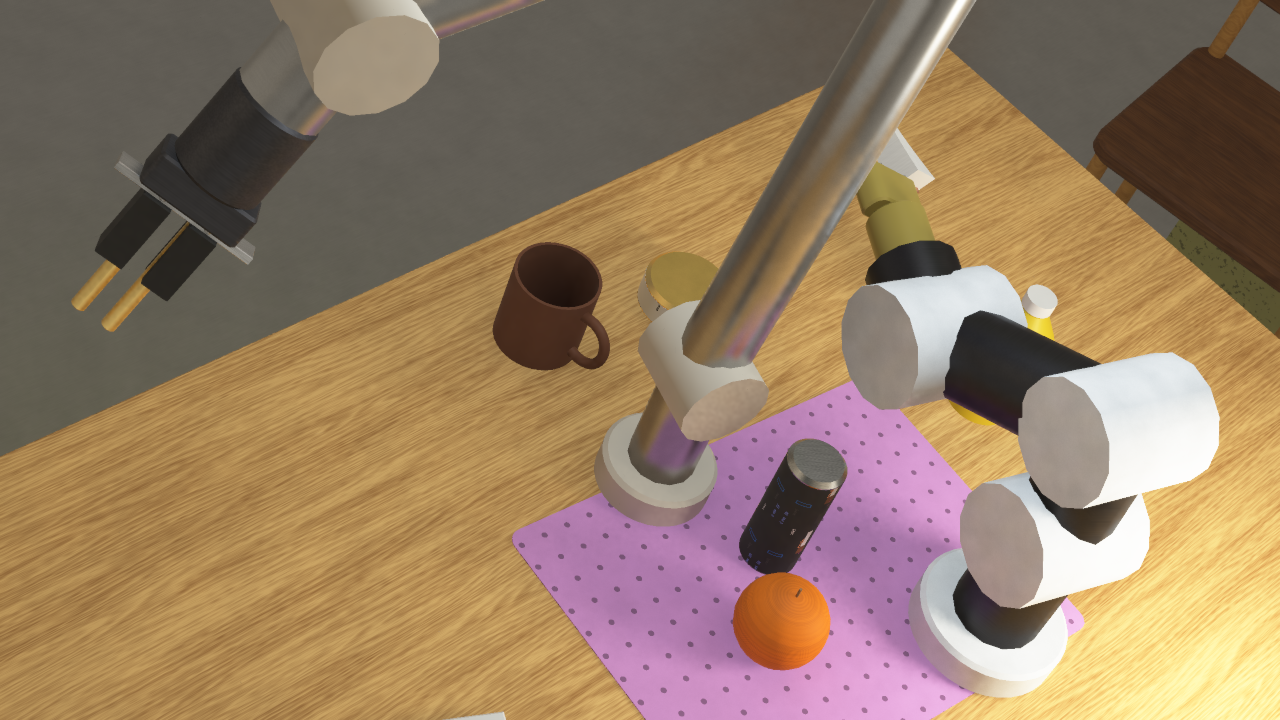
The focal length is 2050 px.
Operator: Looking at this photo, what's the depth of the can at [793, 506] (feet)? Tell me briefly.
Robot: 5.6 feet, roughly.
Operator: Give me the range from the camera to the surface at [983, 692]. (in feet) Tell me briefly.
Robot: About 5.7 feet.
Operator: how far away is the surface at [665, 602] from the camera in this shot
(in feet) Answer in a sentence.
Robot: It's about 5.6 feet away.
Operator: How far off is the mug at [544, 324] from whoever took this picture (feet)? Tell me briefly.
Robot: About 5.9 feet from the camera.
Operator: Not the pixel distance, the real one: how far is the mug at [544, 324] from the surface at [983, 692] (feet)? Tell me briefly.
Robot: Close to 1.6 feet.
